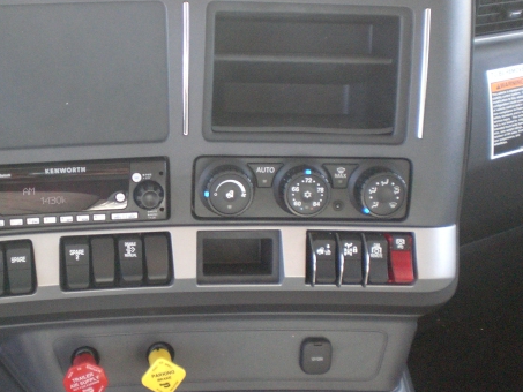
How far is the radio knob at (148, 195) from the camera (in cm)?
69.2
